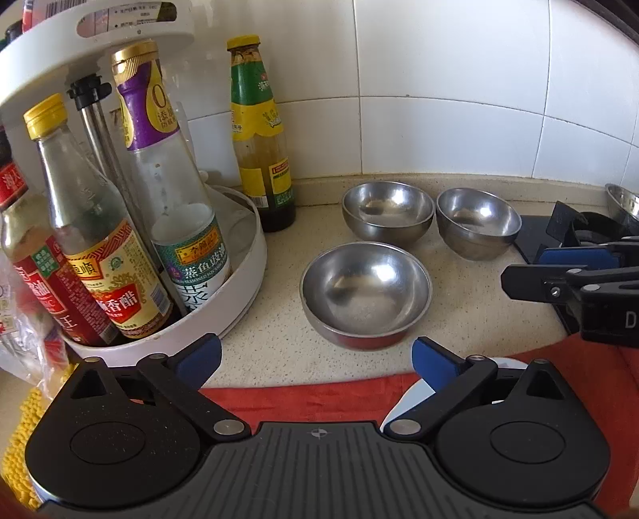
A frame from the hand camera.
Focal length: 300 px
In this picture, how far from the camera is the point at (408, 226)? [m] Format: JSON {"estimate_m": 0.315}
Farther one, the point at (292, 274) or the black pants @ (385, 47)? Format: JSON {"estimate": null}
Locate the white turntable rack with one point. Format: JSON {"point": [244, 275]}
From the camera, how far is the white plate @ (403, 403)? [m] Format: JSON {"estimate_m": 0.191}
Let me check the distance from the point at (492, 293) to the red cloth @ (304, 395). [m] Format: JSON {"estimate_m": 0.235}
